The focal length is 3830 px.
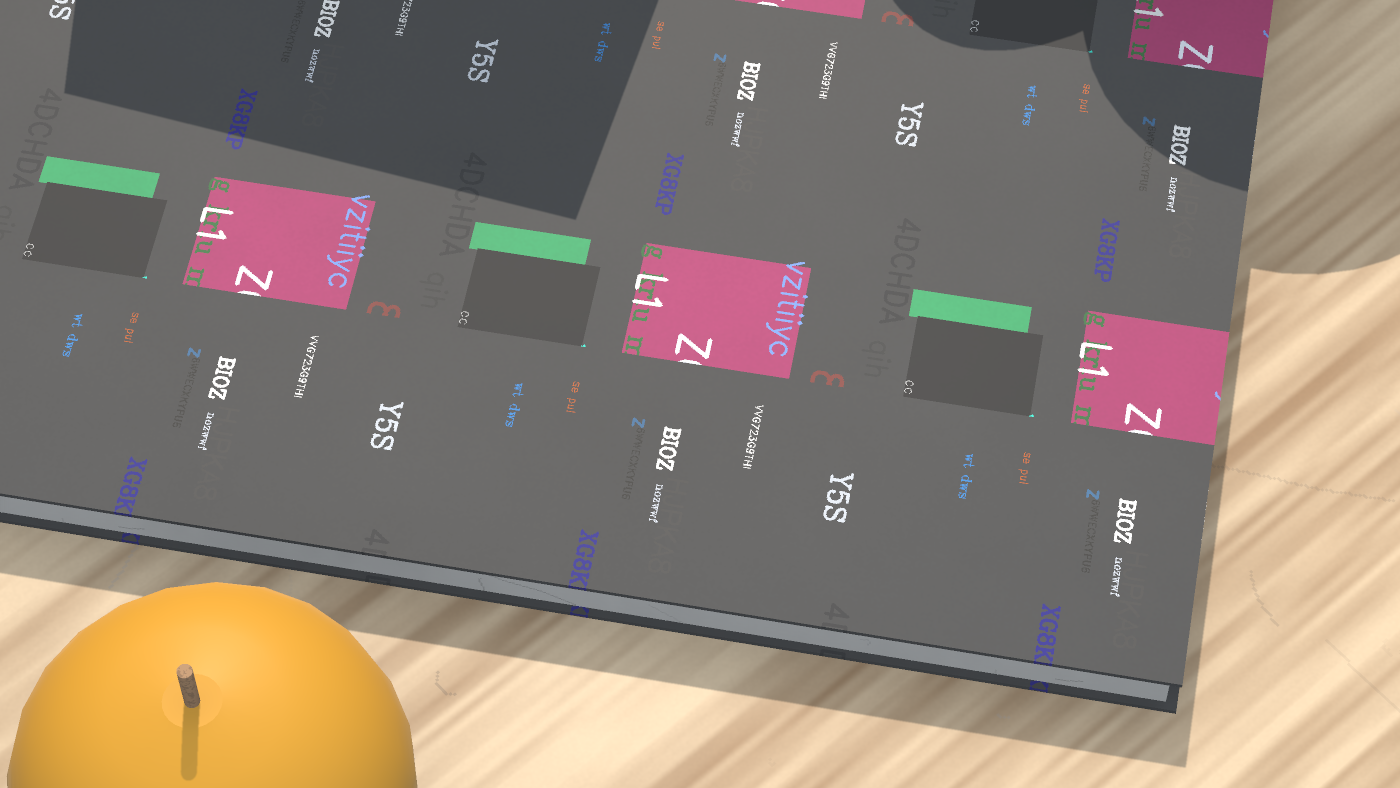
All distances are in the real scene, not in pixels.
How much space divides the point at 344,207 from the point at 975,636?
143 mm

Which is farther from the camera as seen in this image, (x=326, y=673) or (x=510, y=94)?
(x=510, y=94)

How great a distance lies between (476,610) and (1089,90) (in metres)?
0.152

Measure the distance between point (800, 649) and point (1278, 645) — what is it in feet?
0.272

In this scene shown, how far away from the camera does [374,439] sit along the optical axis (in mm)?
673

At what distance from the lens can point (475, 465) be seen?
0.670m

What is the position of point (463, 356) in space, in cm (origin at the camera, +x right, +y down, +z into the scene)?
(-4.2, -0.7, 68.2)

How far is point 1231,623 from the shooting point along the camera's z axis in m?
0.666

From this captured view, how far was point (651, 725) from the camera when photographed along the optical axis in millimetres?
656

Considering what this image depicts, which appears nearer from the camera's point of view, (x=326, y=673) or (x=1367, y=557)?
(x=326, y=673)

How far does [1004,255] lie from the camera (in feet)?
2.274

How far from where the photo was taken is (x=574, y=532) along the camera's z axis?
0.663 m

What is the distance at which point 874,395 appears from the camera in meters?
0.678

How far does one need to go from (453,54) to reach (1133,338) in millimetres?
139

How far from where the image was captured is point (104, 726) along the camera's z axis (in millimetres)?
592

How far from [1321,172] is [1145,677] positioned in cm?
11.9

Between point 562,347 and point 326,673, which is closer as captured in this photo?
point 326,673

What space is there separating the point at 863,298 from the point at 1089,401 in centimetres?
4.5

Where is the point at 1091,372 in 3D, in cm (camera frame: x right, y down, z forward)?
(7.0, -0.4, 68.0)

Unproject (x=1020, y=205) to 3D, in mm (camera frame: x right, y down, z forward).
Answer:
(59, -34, 699)

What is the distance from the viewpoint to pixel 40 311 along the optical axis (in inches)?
27.05
